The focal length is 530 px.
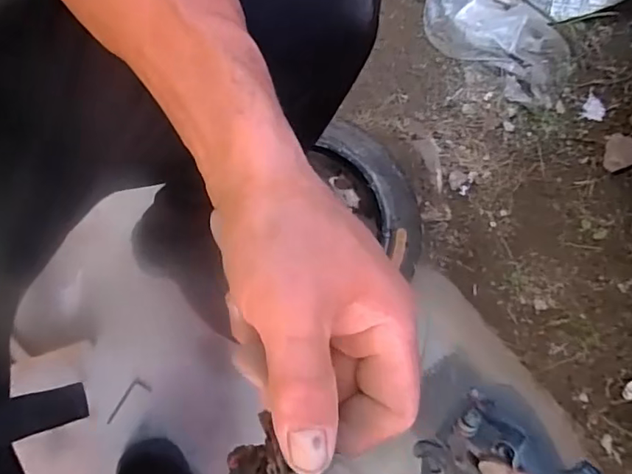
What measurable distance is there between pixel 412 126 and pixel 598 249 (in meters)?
0.363

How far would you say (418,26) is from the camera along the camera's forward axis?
957mm

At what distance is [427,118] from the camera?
93.2 centimetres

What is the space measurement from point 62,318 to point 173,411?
0.212m

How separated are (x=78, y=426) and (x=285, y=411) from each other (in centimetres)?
68.2

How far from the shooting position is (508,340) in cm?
87.8

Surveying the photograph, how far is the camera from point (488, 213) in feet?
2.986

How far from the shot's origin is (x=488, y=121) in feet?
3.061

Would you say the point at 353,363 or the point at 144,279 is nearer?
the point at 353,363

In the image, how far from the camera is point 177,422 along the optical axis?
761mm

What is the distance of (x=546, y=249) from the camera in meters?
0.910

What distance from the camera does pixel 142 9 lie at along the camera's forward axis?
0.864ft

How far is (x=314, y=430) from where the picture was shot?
0.195m

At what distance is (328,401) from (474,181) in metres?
0.775

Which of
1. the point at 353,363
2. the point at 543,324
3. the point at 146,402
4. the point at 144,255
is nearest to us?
the point at 353,363

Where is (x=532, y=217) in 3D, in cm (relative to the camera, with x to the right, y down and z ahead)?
(35.8, -3.5, 91.6)

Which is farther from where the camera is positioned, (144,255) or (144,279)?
(144,279)

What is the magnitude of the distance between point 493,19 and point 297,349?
0.886m

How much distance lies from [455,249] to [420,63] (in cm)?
33.8

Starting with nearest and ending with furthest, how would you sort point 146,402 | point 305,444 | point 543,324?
point 305,444 < point 146,402 < point 543,324

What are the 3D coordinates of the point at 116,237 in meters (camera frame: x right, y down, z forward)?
(-0.319, 0.001, 0.821)

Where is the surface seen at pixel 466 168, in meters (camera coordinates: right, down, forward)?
(0.252, -0.117, 0.913)

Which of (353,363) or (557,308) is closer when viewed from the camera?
(353,363)
